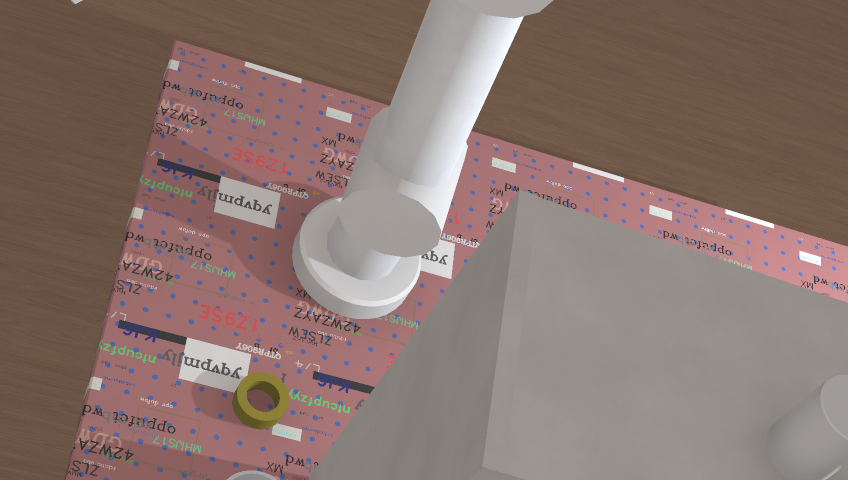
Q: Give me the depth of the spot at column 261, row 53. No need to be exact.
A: The spot at column 261, row 53 sits about 2.9 m away.
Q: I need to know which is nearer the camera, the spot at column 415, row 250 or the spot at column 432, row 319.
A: The spot at column 432, row 319 is nearer the lens.
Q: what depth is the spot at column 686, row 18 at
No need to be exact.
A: 3.3 m, roughly.
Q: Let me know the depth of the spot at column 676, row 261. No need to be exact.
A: Close to 1.1 m.
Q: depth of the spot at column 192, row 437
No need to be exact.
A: That's 1.5 m.
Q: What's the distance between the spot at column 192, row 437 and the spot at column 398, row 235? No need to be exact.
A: The distance is about 0.3 m.
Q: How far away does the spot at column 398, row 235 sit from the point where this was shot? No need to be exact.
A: About 1.5 m.
